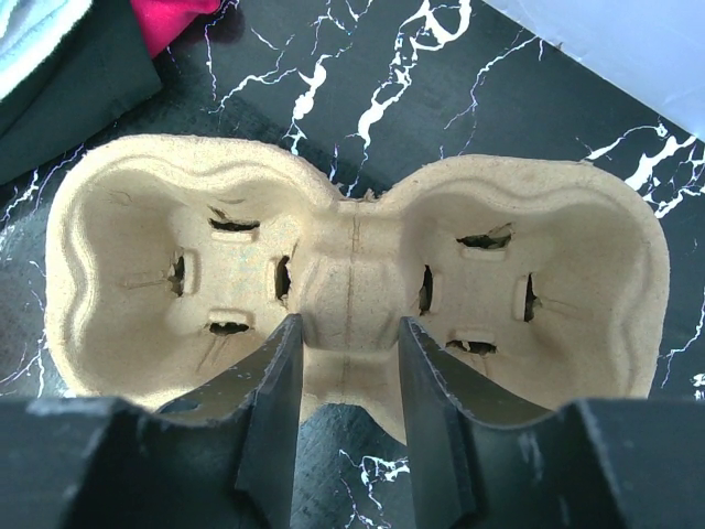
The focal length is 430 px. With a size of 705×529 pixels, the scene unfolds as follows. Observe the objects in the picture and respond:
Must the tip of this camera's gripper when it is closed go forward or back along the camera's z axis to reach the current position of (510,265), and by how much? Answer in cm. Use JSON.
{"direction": "forward", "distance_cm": 3.6}

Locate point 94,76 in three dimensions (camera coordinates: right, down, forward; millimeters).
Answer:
(-119, -87, 194)

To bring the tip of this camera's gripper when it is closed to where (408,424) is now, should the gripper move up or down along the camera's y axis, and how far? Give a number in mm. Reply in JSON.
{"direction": "down", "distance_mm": 24}

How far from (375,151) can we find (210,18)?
0.105 m

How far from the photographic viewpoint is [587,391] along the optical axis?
0.159 m

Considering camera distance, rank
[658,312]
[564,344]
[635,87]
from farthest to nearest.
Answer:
[635,87] → [564,344] → [658,312]

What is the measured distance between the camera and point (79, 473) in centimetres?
3.3

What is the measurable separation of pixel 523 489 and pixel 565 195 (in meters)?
0.121

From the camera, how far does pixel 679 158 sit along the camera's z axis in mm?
218

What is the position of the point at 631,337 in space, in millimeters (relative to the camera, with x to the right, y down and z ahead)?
(96, 24, 149)

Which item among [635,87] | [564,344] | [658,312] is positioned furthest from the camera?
[635,87]

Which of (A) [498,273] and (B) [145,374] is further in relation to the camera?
(A) [498,273]

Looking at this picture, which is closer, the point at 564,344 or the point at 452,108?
the point at 564,344

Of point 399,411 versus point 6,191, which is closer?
point 399,411

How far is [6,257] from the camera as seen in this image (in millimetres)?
221

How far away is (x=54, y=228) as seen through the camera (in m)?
0.144

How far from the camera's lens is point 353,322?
0.147 m

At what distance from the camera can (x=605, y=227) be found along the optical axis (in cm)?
15.1

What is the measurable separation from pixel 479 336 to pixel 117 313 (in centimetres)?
14.5

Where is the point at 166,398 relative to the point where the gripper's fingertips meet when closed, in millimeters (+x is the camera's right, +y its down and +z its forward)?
(-68, 28, 8)

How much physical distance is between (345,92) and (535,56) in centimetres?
9.7

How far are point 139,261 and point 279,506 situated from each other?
4.50 inches

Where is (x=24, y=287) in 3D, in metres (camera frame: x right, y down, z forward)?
(-0.173, 0.009, 0.222)

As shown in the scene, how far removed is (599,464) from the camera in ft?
0.108

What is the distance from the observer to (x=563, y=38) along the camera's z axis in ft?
0.678

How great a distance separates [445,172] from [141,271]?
122mm

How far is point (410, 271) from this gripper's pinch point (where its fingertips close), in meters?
0.030
